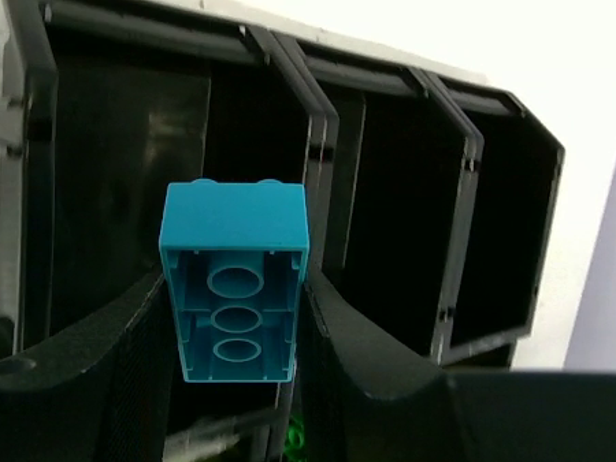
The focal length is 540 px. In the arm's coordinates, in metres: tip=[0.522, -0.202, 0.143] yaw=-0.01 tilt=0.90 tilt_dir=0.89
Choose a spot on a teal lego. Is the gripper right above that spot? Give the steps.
Teal lego: pixel (233, 278)
Going straight down, the gripper lands at: (238, 263)
Offset right in the image ≈ -0.011 m
Offset up in the image ≈ 0.003 m
Image right, in the arm's axes = (cos(yaw), sin(yaw)) = (cos(-0.01), sin(-0.01)) = (1.000, -0.010)
Image up, in the arm's axes = (-sin(yaw), cos(yaw)) = (0.010, 1.000)
Move = offset right * image right + offset up * image up = -0.011 * (1.000, -0.010) + 0.003 * (0.010, 1.000) = (-0.011, 0.003) m
New position = tip + move = (0.522, -0.202) + (-0.011, 0.003) = (0.511, -0.199) m
Length of the move = sqrt((-0.011)^2 + 0.003^2) = 0.011 m
Lined up (within 0.02 m)? 0.011 < 0.02, so yes
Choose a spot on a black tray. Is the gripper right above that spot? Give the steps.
Black tray: pixel (152, 18)
Going straight down, the gripper lands at: (238, 263)
Offset right in the image ≈ 0.021 m (as if seen from straight overhead; perspective puts the point's pixel left of the landing spot)
Offset up in the image ≈ 0.074 m
Image right, in the arm's axes = (cos(yaw), sin(yaw)) = (cos(-0.01), sin(-0.01)) = (1.000, -0.010)
Image up, in the arm's axes = (-sin(yaw), cos(yaw)) = (0.010, 1.000)
Move = offset right * image right + offset up * image up = 0.021 * (1.000, -0.010) + 0.074 * (0.010, 1.000) = (0.022, 0.074) m
New position = tip + move = (0.522, -0.202) + (0.022, 0.074) = (0.544, -0.128) m
Length of the move = sqrt(0.022^2 + 0.074^2) = 0.077 m
Lined up (within 0.02 m)? 0.077 >= 0.02, so no
